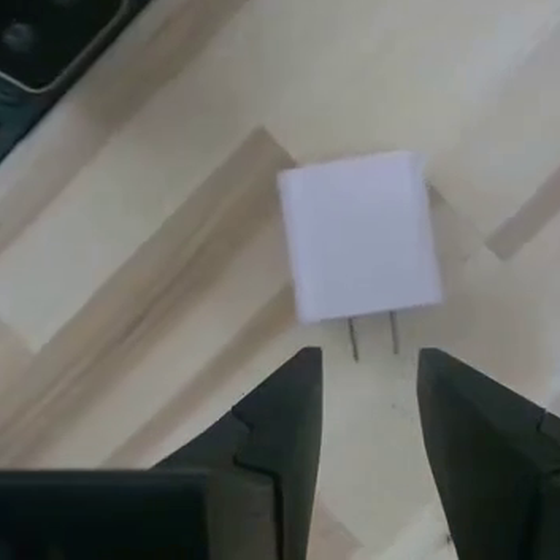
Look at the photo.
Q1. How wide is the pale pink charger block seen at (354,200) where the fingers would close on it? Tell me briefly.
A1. Best guess: 40 mm.

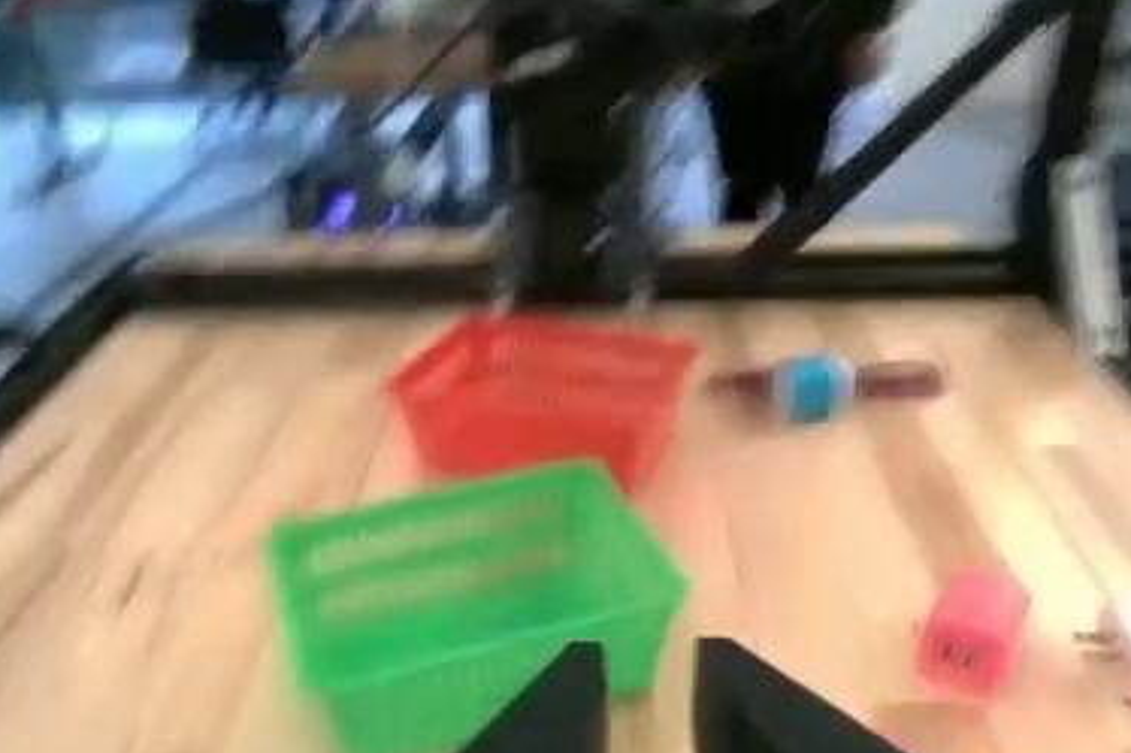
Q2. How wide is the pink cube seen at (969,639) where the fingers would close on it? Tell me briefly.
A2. Best guess: 37 mm.

